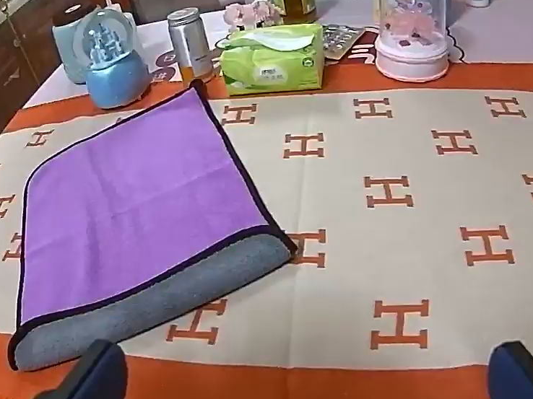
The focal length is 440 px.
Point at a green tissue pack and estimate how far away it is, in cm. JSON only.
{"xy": [271, 57], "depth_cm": 55.5}
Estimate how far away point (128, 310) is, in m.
0.371
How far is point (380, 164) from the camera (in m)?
0.478
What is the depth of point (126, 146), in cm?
55.0
